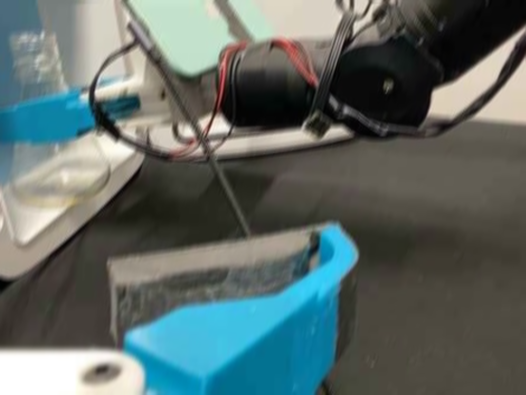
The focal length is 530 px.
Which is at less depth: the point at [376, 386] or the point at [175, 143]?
point at [376, 386]
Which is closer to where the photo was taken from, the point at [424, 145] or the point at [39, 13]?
point at [39, 13]
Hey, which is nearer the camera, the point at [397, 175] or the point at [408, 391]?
point at [408, 391]
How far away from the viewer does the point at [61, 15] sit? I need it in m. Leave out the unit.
0.517
